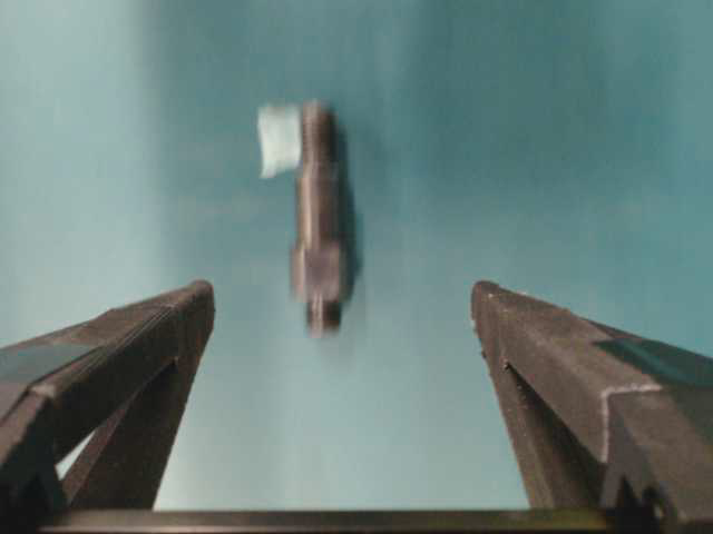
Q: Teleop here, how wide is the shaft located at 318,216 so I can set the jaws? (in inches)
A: about 0.5 inches
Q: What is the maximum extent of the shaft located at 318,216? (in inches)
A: about 2.8 inches
